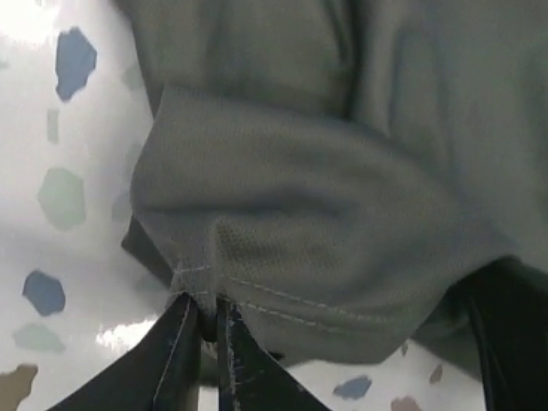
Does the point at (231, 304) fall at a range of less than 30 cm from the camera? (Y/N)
Y

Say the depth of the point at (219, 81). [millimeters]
182 mm

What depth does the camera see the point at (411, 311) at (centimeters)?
18.7 cm

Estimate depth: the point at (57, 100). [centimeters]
17.6 cm

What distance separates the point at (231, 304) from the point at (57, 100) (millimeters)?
86 mm

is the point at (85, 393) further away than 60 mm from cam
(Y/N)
Y

